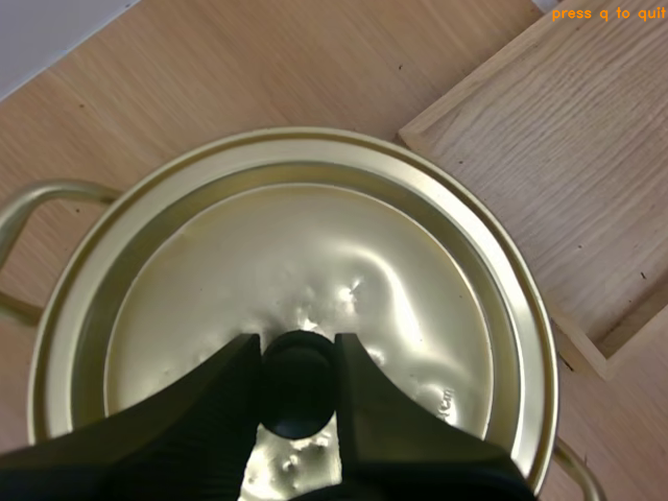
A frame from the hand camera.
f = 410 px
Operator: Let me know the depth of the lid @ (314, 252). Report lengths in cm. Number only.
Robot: 14.4
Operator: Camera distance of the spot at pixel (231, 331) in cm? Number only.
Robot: 14.3
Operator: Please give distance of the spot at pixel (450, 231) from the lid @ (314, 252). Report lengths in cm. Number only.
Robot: 4.8
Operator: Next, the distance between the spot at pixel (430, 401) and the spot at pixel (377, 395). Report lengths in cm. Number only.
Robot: 6.7
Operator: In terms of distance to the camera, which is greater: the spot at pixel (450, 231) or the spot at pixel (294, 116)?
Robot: spot at pixel (294, 116)
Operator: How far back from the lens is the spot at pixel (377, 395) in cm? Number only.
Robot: 8.4
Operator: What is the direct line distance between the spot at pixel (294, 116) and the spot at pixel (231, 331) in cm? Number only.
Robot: 12.8
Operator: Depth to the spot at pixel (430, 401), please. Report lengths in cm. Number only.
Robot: 14.2
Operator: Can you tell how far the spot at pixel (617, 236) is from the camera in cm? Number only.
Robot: 21.9
